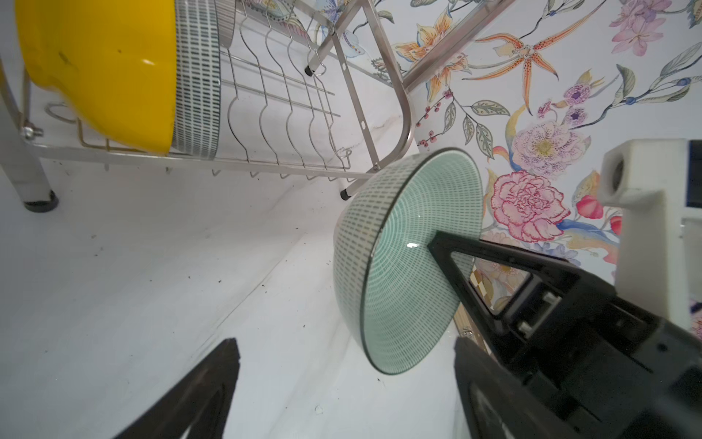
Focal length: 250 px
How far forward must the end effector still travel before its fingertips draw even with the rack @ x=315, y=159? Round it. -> ~32 cm
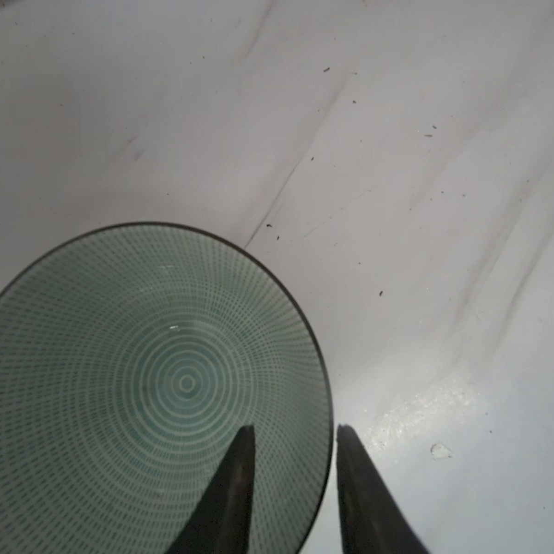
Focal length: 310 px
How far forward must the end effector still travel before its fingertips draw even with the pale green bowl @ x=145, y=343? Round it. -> ~5 cm
